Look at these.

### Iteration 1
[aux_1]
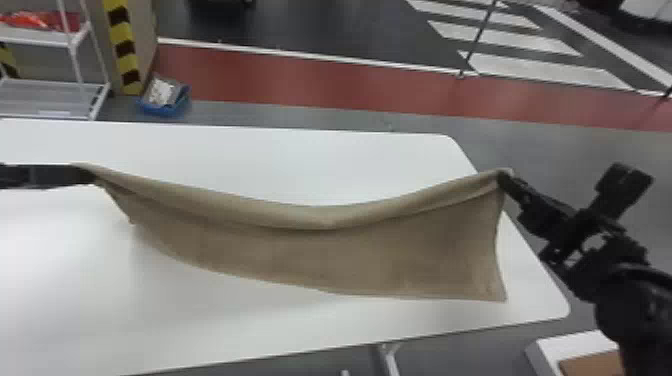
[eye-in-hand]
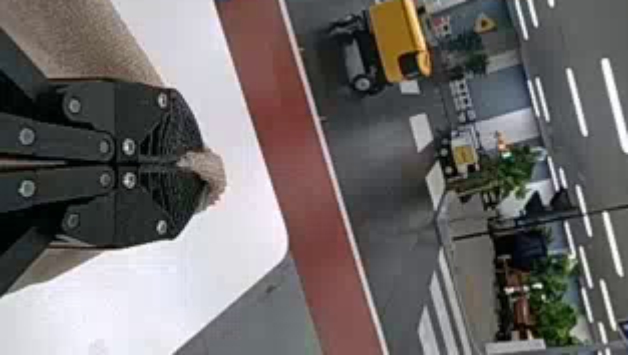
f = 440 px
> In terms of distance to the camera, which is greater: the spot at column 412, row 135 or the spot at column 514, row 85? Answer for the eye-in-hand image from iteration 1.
The spot at column 514, row 85.

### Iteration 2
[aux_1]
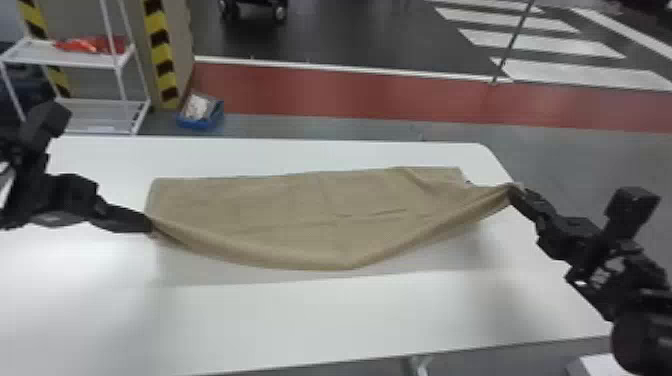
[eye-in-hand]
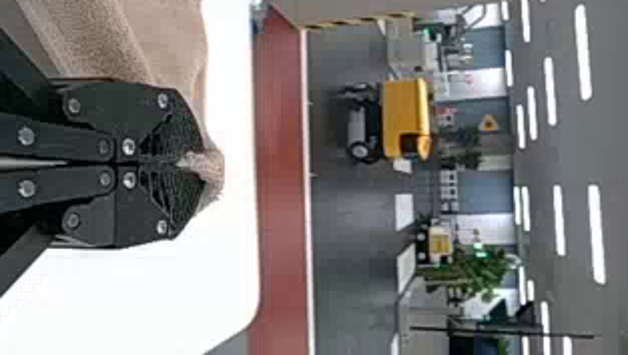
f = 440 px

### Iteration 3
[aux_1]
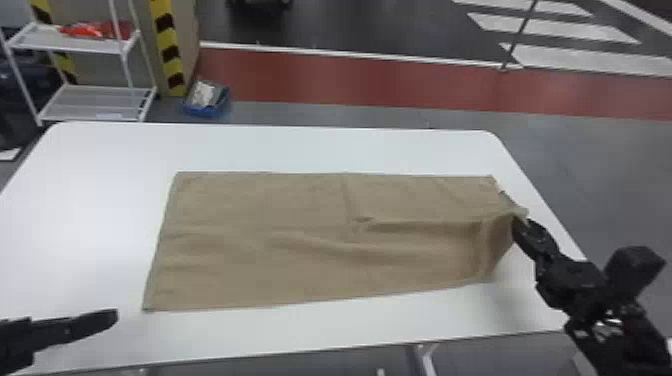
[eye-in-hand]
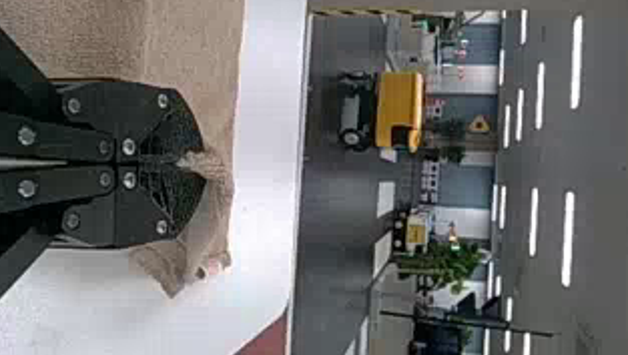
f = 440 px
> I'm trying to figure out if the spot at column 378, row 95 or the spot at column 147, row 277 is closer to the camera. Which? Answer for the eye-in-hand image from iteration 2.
The spot at column 147, row 277.
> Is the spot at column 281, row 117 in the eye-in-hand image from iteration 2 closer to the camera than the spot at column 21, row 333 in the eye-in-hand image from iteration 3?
Nope.
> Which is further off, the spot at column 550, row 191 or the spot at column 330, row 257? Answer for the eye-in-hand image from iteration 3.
The spot at column 550, row 191.
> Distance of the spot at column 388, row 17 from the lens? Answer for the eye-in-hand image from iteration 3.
6.55m.
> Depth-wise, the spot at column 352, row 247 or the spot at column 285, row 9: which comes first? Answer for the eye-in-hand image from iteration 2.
The spot at column 285, row 9.
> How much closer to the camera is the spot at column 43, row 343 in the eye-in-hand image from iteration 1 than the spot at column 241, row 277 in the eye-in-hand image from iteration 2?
0.22m.
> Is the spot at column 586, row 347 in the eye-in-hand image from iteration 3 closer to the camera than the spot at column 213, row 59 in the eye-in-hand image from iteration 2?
Nope.
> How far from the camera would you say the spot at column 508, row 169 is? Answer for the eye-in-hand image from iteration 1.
8.47m.
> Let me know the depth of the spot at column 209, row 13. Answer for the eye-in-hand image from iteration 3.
0.40m.
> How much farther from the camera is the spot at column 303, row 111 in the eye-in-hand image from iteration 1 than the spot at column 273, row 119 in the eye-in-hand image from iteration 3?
2.38m.
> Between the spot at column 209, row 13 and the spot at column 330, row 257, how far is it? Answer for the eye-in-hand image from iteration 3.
3.95m.
